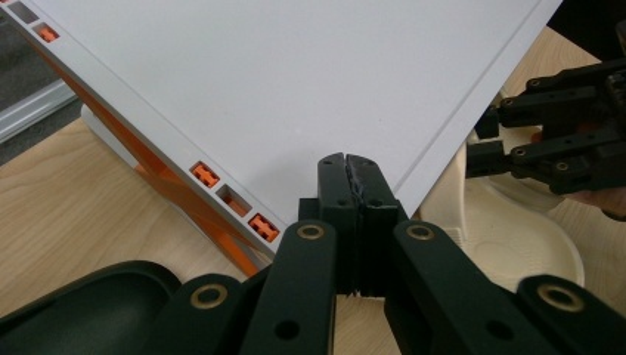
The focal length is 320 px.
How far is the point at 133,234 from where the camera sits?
0.844 feet

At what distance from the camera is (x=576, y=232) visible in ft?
1.05

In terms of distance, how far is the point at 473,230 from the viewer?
291mm

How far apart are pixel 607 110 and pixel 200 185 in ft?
0.76

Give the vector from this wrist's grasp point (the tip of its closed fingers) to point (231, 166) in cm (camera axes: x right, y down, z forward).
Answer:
(-3.9, -0.6, 0.1)

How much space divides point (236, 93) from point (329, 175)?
5.7 cm

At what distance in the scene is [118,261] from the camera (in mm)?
248

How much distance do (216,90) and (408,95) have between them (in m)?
0.08

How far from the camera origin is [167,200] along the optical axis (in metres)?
0.27

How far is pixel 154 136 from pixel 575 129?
0.25 meters

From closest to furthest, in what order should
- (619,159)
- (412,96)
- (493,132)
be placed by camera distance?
1. (412,96)
2. (619,159)
3. (493,132)

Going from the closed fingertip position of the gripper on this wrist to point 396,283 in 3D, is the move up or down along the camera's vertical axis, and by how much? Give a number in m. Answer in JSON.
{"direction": "down", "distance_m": 0.024}

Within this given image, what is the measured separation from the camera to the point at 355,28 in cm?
14.7

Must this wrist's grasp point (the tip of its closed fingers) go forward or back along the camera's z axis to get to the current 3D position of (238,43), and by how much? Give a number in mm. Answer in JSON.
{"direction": "forward", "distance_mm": 21}

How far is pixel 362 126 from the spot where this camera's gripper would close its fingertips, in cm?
2.9

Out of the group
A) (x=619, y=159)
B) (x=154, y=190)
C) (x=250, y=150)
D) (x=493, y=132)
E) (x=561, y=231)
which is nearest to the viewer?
(x=250, y=150)

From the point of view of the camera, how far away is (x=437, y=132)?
0.432 ft

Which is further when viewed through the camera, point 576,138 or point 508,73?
point 576,138

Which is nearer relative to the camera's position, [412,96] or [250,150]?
[250,150]

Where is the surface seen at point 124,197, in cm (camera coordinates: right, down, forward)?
(-15.8, 1.7, 26.8)

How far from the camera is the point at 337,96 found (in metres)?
0.13

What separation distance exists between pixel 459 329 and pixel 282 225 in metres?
0.06

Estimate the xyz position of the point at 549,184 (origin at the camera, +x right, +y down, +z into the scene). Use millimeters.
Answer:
(137, 4, 184)

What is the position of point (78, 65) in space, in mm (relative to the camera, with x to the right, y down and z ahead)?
(-86, -41, 116)

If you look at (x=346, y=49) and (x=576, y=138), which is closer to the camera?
(x=346, y=49)

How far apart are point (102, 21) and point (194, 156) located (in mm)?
73

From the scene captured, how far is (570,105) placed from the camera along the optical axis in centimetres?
19.8
